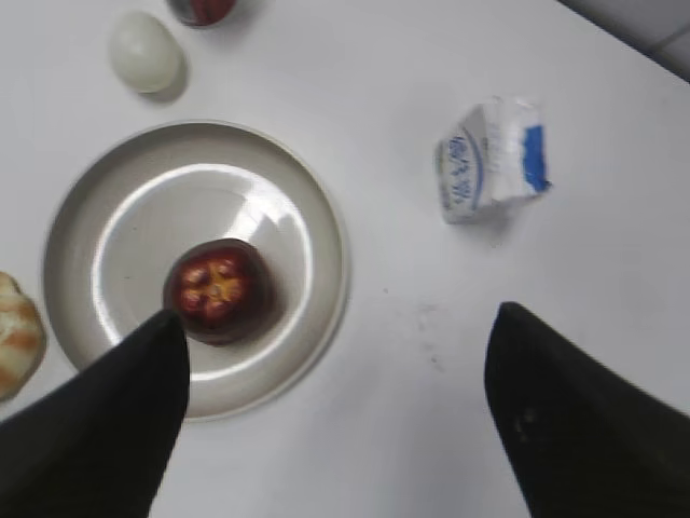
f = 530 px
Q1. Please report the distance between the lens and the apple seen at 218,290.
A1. 323mm.

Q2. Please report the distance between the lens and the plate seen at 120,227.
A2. 374mm.

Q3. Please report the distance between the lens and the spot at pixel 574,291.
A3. 392mm.

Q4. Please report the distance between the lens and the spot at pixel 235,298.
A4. 324mm.

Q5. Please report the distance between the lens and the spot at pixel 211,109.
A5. 391mm.

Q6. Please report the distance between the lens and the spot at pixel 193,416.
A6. 353mm.

